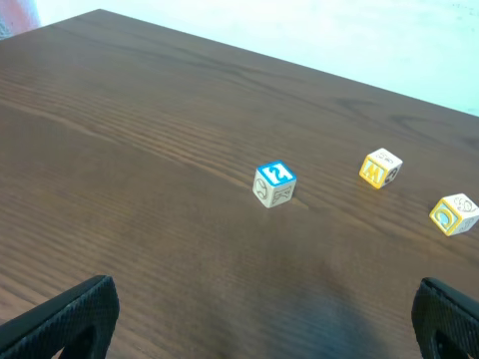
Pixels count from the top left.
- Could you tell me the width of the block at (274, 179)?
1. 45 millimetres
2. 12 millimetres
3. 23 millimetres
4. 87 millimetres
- 1. 45 millimetres
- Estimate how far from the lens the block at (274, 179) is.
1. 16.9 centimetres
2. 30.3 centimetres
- 2. 30.3 centimetres
